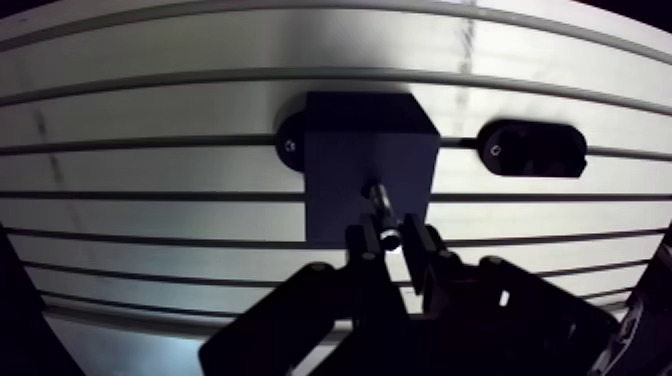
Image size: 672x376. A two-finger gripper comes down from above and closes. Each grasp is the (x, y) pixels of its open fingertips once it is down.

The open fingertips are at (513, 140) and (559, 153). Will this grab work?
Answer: No

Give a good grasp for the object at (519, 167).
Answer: [[528, 109], [529, 183]]

